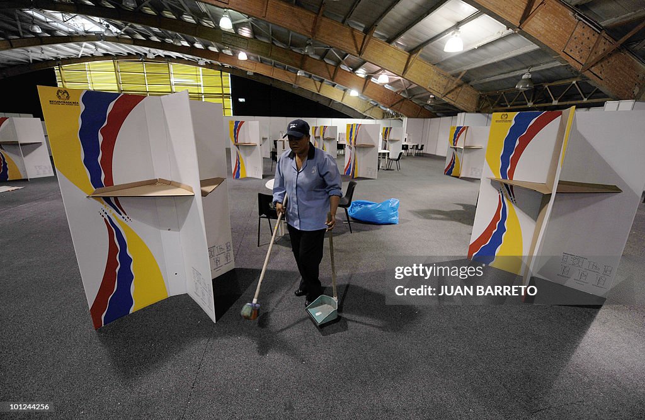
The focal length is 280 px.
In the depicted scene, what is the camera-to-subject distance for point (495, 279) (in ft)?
10.1

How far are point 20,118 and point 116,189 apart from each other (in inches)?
324

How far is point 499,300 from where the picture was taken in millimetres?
2686

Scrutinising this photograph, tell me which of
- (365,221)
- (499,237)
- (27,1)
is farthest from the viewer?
(27,1)

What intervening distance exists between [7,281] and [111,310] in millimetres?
1675

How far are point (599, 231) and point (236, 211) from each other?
5.21m

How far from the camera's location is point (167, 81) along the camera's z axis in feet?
57.0

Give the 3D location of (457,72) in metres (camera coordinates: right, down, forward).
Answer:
(5.04, -5.12, 10.26)

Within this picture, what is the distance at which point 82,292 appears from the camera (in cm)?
270

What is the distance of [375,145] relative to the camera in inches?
340

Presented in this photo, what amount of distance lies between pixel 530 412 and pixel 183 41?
16.9m

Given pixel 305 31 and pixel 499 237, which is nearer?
pixel 499 237

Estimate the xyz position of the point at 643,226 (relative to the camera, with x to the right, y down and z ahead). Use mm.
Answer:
(5590, 285, 4793)

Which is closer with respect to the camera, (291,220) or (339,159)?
(291,220)

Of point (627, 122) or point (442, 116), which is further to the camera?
point (442, 116)

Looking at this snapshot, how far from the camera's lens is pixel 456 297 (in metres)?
2.73

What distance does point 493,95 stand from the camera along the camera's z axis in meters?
11.6

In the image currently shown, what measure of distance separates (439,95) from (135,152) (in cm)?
1117

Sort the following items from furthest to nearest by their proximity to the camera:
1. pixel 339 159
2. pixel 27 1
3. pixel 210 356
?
pixel 339 159 → pixel 27 1 → pixel 210 356

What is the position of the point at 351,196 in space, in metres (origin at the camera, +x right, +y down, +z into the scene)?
(0.45, -0.21, 4.32)

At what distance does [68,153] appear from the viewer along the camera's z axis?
71.9 inches

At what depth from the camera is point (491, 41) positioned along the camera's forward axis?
7168 mm

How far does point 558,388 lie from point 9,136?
11.3 m
